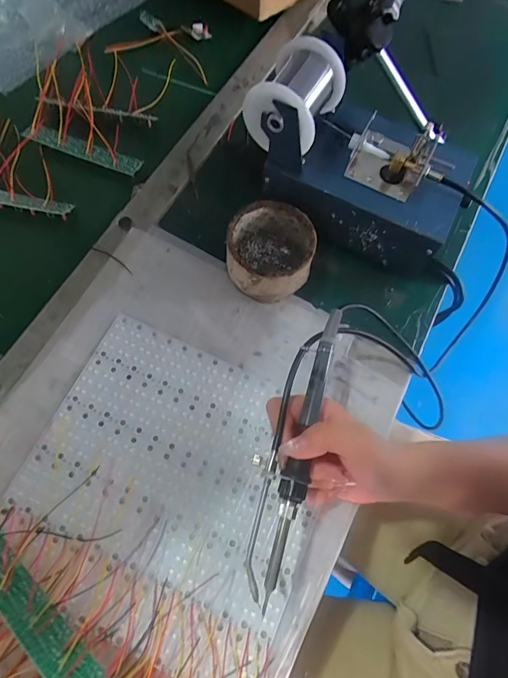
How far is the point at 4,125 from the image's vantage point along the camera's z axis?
467 millimetres

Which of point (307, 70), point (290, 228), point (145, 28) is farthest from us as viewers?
point (145, 28)

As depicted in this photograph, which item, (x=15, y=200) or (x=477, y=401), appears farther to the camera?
(x=477, y=401)

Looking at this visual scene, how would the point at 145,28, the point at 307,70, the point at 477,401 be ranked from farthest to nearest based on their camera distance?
the point at 477,401
the point at 145,28
the point at 307,70

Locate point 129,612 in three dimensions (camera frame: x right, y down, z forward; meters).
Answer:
(-0.095, 0.208, 0.308)

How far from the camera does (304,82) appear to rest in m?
0.370

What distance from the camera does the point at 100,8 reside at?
53.7 cm

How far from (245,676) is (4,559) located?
0.198 metres

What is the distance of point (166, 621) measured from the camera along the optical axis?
308 mm

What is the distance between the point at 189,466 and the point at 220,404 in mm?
59

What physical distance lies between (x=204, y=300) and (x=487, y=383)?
1555 millimetres

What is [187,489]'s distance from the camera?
339mm

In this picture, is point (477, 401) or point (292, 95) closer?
point (292, 95)

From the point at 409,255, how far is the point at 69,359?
337 millimetres

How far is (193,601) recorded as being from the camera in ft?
1.026

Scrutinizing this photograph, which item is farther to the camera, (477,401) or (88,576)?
(477,401)

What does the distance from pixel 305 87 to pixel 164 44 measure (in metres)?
0.253

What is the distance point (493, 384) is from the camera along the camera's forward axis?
63.19 inches

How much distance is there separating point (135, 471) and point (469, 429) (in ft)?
5.054

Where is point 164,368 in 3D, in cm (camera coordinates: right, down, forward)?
(-8.3, 2.8, 37.3)

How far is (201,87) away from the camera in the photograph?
0.492 metres

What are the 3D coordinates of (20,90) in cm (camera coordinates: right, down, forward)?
(-27.8, -29.6, 48.2)

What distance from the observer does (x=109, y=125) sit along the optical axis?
1.504 ft
